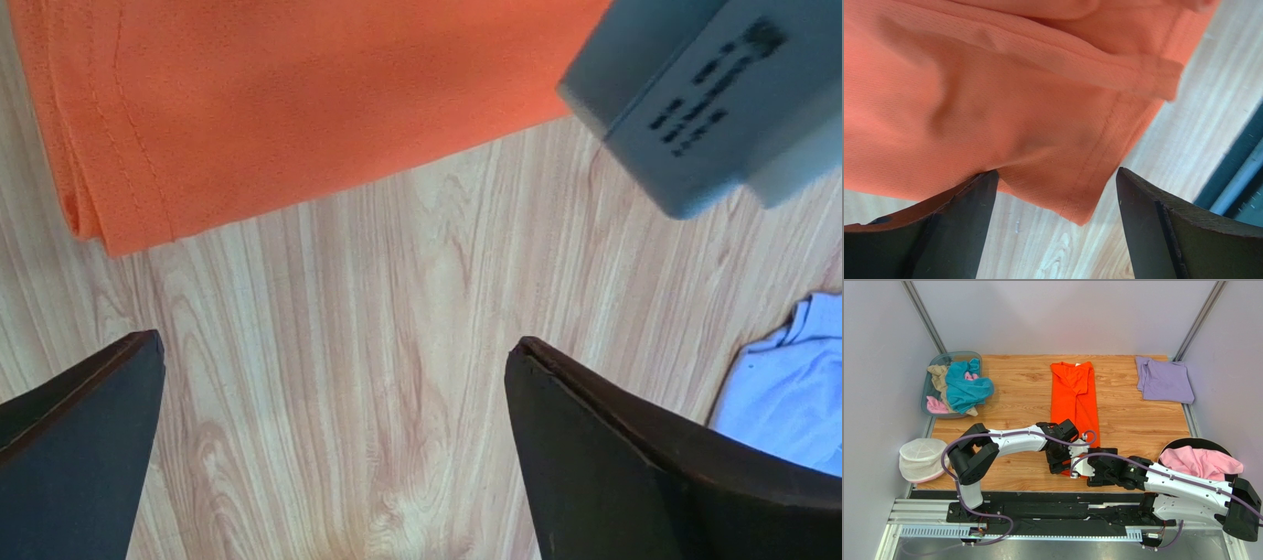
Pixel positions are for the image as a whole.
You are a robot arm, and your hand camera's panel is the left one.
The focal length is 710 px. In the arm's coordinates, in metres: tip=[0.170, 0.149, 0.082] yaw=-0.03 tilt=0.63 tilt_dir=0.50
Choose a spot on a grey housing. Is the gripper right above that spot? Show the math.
Grey housing: at (767, 33)
Going straight down, the gripper lands at: (208, 215)
Error right in the image ≈ 0.025 m
Error up in the image ≈ 0.073 m
Image right, in the arm's axes = (cos(yaw), sin(yaw)) = (cos(-0.03), sin(-0.03)) = (1.000, -0.030)
Image up, in the arm's axes = (-sin(yaw), cos(yaw)) = (0.030, 1.000)
Move = error right × image right + error up × image up = 0.025 × (1.000, -0.030) + 0.073 × (0.030, 1.000) = (0.027, 0.072) m
New position = tip + move = (0.170, 0.149) + (0.027, 0.072) = (0.197, 0.221) m
Distance to move = √(0.027² + 0.072²) = 0.077 m
Lined up (within 0.02 m)? 0.077 ≥ 0.02, so no
